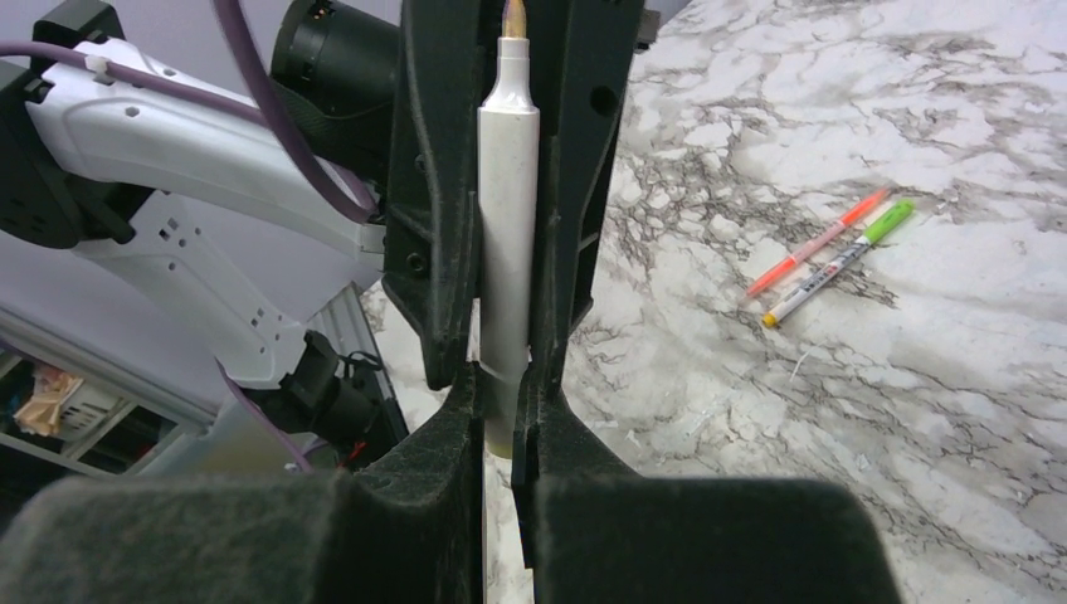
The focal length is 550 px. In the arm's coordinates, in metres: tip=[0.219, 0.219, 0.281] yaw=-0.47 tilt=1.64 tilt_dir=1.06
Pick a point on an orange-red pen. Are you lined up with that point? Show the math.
Orange-red pen: pixel (865, 206)
Where the gripper would land if lowered straight down: below the picture
Offset right in the picture ≈ 0.170 m
Offset up in the picture ≈ 0.264 m
Picture right, in the arm's axes = (cos(yaw), sin(yaw)) = (cos(-0.47), sin(-0.47)) = (0.892, -0.453)
Picture up, in the arm's axes = (-sin(yaw), cos(yaw)) = (0.453, 0.892)
Move = offset right × picture right + offset up × picture up = 0.170 × (0.892, -0.453) + 0.264 × (0.453, 0.892) = (0.271, 0.158) m
Goal = tip + move = (0.219, 0.219) + (0.271, 0.158) = (0.490, 0.377) m
Distance to move = √(0.271² + 0.158²) = 0.314 m
Lined up (within 0.02 m)? 0.314 ≥ 0.02, so no
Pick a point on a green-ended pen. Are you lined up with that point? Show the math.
Green-ended pen: pixel (899, 213)
Where the gripper would land if lowered straight down: below the picture
Offset right in the picture ≈ 0.185 m
Offset up in the picture ≈ 0.241 m
Picture right, in the arm's axes = (cos(yaw), sin(yaw)) = (cos(-0.47), sin(-0.47)) = (0.892, -0.453)
Picture up, in the arm's axes = (-sin(yaw), cos(yaw)) = (0.453, 0.892)
Move = offset right × picture right + offset up × picture up = 0.185 × (0.892, -0.453) + 0.241 × (0.453, 0.892) = (0.274, 0.131) m
Goal = tip + move = (0.219, 0.219) + (0.274, 0.131) = (0.493, 0.350) m
Distance to move = √(0.274² + 0.131²) = 0.304 m
Lined up (within 0.02 m)? 0.304 ≥ 0.02, so no
